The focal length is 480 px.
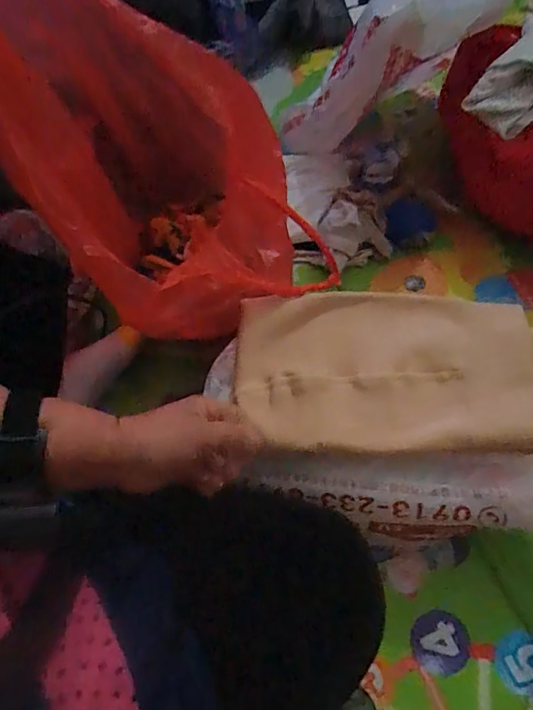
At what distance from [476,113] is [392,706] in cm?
65.4

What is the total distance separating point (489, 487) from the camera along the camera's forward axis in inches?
16.59

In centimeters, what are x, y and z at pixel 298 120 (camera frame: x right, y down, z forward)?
(4.6, -34.1, 70.0)

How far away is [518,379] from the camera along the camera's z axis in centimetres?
41.7

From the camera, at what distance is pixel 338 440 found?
0.42 metres

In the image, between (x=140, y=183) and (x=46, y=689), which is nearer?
(x=46, y=689)

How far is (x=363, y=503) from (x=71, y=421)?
263mm

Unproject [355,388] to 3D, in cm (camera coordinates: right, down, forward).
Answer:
(8.2, 3.1, 44.0)

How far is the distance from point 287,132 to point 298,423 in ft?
1.58

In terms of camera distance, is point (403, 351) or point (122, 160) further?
point (122, 160)

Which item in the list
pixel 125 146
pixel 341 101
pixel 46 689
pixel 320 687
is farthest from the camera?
pixel 341 101

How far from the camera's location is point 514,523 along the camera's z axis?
0.42 meters

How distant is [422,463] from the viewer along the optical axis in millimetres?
443

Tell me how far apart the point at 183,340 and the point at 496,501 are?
0.38 m

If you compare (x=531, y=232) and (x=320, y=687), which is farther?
(x=531, y=232)

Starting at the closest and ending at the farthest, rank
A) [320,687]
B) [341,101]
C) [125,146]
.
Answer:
1. [320,687]
2. [125,146]
3. [341,101]

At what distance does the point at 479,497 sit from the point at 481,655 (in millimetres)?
177

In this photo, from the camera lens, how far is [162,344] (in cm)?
59.8

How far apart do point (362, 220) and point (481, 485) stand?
37.6cm

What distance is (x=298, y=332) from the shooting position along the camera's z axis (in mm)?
462

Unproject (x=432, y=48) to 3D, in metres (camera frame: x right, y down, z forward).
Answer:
(0.209, -0.385, 0.603)

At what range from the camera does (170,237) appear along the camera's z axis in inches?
25.07

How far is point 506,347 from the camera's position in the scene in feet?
1.40
